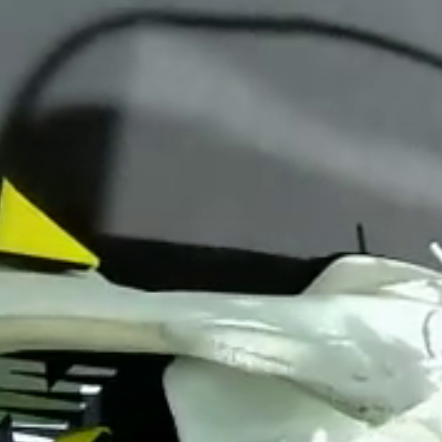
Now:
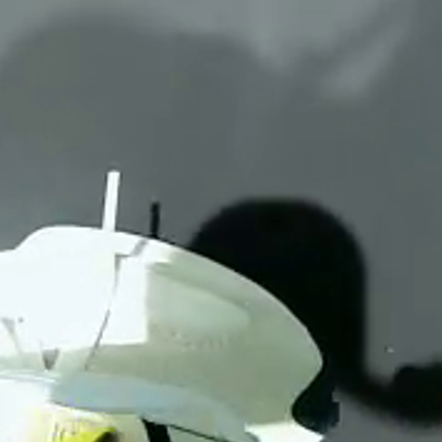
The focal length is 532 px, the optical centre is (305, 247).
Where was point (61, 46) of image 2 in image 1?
[351, 94]
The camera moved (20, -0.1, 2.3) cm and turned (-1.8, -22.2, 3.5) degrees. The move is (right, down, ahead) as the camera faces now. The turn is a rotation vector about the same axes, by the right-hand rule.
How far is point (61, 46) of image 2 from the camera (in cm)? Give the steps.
Same point in image 1: (351, 94)
Lens distortion: too large to triangulate
Depth by eye ≈ 18.4 cm
